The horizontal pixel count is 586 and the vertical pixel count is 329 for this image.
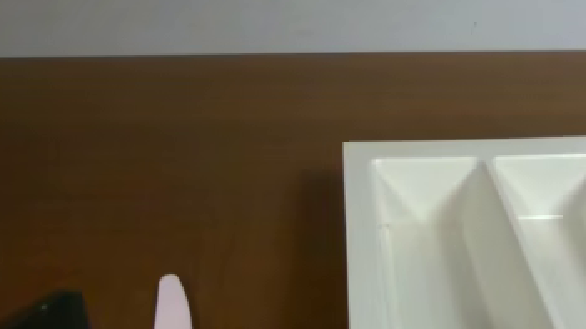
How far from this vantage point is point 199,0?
1.936 ft

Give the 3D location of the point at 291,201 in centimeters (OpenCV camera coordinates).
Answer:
(0.0, 2.6, 39.9)

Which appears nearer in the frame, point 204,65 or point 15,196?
point 15,196

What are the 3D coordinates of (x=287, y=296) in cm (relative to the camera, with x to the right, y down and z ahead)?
(-0.2, 7.7, 32.7)

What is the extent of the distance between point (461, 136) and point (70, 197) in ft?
1.028

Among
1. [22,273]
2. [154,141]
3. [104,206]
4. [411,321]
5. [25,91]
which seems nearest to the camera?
[411,321]

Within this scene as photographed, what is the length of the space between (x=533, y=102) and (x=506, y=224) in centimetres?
24.0

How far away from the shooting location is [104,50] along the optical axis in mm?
636

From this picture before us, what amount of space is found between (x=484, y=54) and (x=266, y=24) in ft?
0.812

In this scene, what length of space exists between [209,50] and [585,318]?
469 mm

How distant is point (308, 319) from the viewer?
0.312 m

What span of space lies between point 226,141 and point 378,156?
16.3 cm

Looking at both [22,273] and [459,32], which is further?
[459,32]

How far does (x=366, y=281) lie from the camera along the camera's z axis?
0.264m

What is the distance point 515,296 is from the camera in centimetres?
27.9

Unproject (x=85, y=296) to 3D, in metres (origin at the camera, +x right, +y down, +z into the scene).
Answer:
(-0.121, 0.077, 0.342)

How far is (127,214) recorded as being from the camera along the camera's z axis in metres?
0.402

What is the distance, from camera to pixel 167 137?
0.485 meters

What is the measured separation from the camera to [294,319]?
0.313 m

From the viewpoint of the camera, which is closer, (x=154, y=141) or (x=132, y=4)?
(x=154, y=141)

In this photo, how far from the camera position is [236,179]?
16.84 inches

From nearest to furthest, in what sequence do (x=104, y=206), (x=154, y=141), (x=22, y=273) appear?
(x=22, y=273), (x=104, y=206), (x=154, y=141)

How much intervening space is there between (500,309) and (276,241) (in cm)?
14.7
